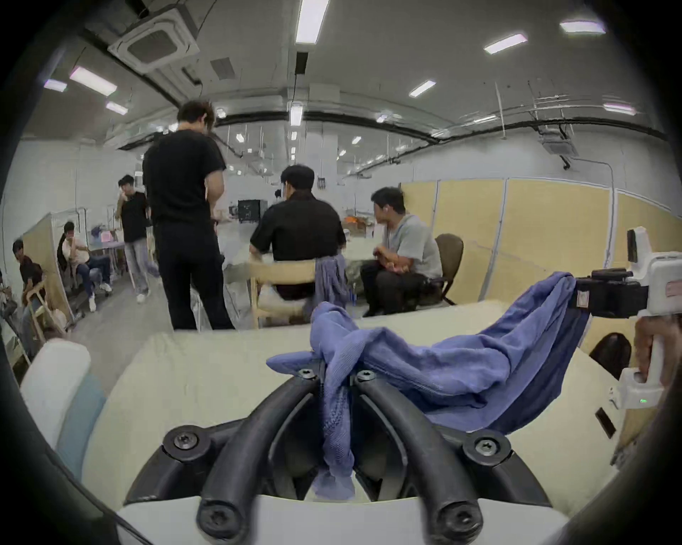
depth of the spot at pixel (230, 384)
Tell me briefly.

Along the camera's viewing axis, the spot at pixel (230, 384) is 48.8 centimetres out.

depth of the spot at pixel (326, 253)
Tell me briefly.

Along the camera's viewing axis, the spot at pixel (326, 253) is 111.0 centimetres out.

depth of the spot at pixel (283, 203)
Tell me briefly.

Along the camera's viewing axis, the spot at pixel (283, 203) is 103.5 centimetres out.

